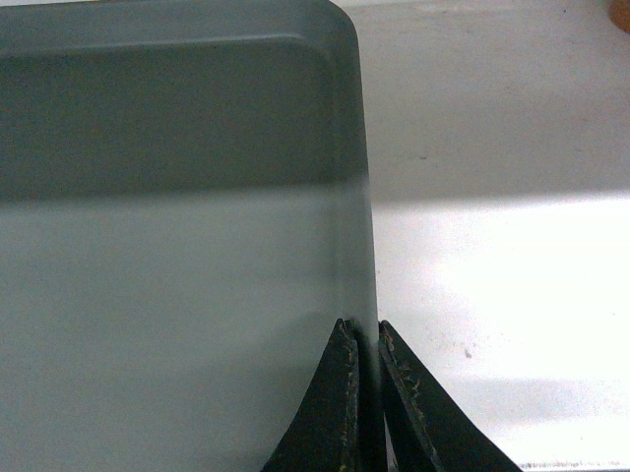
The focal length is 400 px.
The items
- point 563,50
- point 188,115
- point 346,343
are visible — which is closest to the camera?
point 346,343

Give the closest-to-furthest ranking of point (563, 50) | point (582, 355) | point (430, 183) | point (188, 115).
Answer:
1. point (188, 115)
2. point (582, 355)
3. point (430, 183)
4. point (563, 50)

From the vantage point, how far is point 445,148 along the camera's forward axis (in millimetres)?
267

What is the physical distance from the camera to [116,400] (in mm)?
103

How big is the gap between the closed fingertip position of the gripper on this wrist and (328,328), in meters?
0.008

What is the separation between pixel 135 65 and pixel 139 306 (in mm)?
105

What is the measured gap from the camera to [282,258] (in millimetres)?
122

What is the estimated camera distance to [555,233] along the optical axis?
0.746 feet

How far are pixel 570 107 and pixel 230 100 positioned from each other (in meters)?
0.254

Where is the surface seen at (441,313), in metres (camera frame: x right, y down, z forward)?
(0.062, 0.037, 0.204)

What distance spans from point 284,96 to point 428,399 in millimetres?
121

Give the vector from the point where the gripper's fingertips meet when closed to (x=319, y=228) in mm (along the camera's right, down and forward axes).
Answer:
(-10, -27, 24)

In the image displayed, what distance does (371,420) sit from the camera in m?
0.091

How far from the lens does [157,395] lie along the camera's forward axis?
10.1 centimetres

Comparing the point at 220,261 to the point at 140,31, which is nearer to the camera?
the point at 220,261

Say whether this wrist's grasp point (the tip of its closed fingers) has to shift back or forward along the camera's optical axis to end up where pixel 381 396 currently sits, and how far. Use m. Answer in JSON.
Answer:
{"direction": "back", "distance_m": 0.019}

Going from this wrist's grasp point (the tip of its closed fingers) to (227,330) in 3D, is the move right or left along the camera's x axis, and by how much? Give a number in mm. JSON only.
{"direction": "left", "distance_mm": 35}

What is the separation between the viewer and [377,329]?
9.1cm

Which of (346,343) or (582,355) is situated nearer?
(346,343)

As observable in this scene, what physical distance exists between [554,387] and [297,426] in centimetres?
16.8

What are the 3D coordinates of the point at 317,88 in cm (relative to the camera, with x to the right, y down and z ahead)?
(-0.2, -5.8, 14.9)

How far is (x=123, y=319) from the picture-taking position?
11.2 centimetres

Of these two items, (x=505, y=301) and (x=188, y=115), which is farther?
(x=505, y=301)

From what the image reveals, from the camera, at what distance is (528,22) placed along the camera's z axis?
0.338m

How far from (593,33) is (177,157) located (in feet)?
1.186

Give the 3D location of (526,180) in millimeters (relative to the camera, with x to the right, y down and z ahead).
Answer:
(129, -39, 249)

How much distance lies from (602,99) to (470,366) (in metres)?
0.231
